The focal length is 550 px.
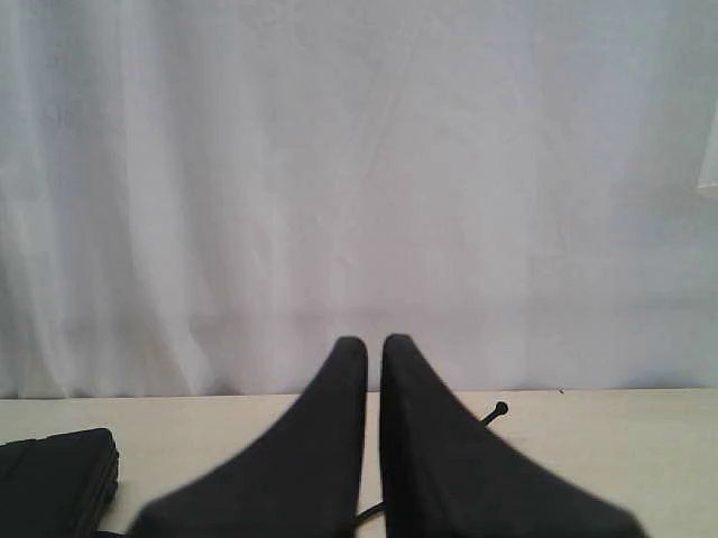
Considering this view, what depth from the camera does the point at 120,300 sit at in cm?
76.7

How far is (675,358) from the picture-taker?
2.273ft

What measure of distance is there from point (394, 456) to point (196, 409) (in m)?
0.714

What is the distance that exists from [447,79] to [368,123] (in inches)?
4.05

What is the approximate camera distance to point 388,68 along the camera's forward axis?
2.089 feet

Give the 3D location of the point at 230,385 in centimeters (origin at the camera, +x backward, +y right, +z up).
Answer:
(-78.1, -17.9, -19.3)

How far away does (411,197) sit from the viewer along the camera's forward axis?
67.8 cm

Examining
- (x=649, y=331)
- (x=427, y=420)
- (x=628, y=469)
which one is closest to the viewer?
(x=427, y=420)

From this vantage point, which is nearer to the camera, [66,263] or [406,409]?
[406,409]

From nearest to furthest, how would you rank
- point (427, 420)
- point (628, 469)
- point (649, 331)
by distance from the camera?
1. point (427, 420)
2. point (628, 469)
3. point (649, 331)

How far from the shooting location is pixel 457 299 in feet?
2.316

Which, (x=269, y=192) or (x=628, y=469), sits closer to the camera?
(x=628, y=469)

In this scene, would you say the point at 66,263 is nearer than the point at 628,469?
No

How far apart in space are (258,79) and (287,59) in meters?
0.042

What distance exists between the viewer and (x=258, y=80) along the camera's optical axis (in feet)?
2.161

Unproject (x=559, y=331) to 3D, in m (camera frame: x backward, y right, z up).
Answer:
(-0.701, 0.254, -0.105)

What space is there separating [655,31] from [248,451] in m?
0.677

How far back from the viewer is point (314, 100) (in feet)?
2.157

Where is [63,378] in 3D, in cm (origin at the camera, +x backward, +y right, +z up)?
(-81.0, -42.7, -19.0)

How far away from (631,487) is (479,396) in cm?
22.4

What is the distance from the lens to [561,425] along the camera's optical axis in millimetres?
639

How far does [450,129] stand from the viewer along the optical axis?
650 millimetres

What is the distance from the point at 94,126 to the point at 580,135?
590mm
